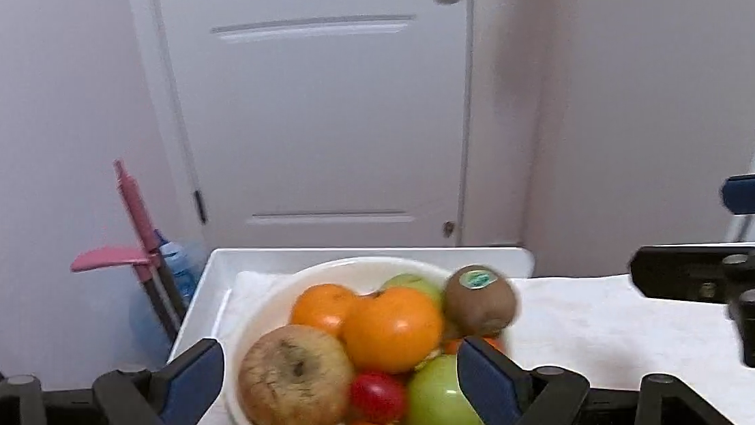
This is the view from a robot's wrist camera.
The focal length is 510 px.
**Suppose the small red fruit at pixel <378, 395> gets carried past the pink mop at pixel <135, 204> to its far side. Would it go left or right across the image?**
left

**If the image were wrongly displayed as its mirror image, which way would one look from the kiwi at pixel <481, 299> to find the brown-blotched apple at pixel <294, 388>, right or left?**
right

**If pixel rows were numbered from the bottom of the photo upward, which of the pink mop at pixel <135, 204> or the brown-blotched apple at pixel <294, 388> would sit on a lower-numbered row?**
the brown-blotched apple

**If the arm swaps the places of the small red fruit at pixel <378, 395> and the pink mop at pixel <135, 204>, which way does the small red fruit at pixel <378, 395> travel in the image, right or left?**
left

**Say someone nudges the pale floral cloth at pixel <655, 347> straight toward the middle of the picture. Would it slide left or right?**
left

